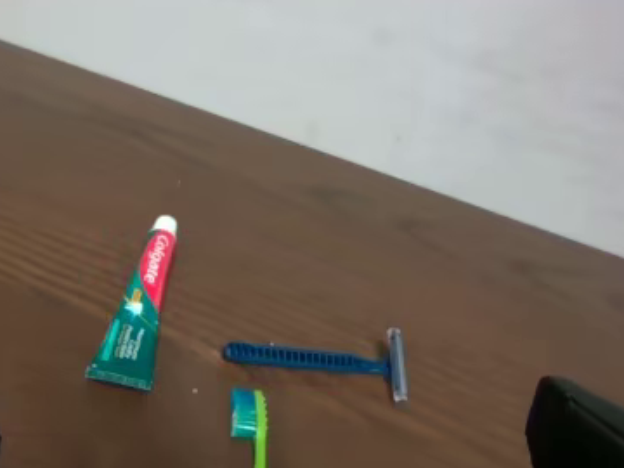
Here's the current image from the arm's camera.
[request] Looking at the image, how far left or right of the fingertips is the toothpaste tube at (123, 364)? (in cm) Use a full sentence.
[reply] The TCP must translate sideways to align with the toothpaste tube at (123, 364), by 6.5 centimetres left.
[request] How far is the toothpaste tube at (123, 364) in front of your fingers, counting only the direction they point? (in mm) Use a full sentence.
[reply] For the fingertips to be even with the toothpaste tube at (123, 364), the arm must advance 159 millimetres.
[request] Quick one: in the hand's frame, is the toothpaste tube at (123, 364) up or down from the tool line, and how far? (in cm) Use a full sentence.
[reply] The up/down offset of the toothpaste tube at (123, 364) from the tool axis, in the gripper's frame, is 13.2 centimetres down.
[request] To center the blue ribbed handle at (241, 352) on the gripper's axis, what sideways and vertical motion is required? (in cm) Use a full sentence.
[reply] In the tool frame, pointing the fingers straight at the blue ribbed handle at (241, 352) calls for a shift of 0.4 centimetres left and 14.9 centimetres down.
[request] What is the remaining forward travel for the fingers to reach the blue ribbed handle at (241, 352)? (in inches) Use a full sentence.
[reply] Only counting the approach direction, the blue ribbed handle at (241, 352) is forward of the fingertip plane by 7.5 inches.
